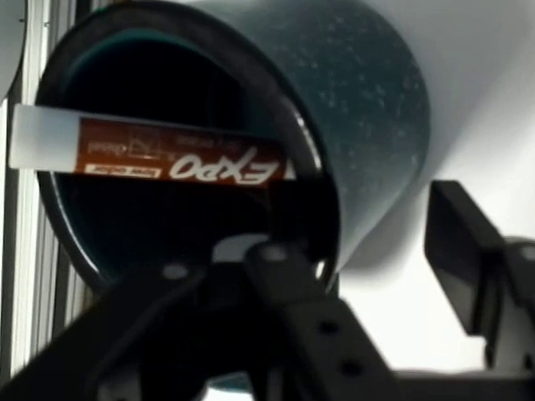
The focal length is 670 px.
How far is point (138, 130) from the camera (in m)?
0.192
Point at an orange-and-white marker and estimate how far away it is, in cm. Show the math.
Position in the image: (66, 142)
Edges: (150, 178), (155, 122)
Span in pixels = √((155 − 150)² + (178 − 122)²) = 56 px
Actual span ≈ 1.7 cm
Depth = focal length × actual span / span in pixels = 670 × 1.7 / 56 = 20.3 cm
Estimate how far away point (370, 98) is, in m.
0.191
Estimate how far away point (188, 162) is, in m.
0.198
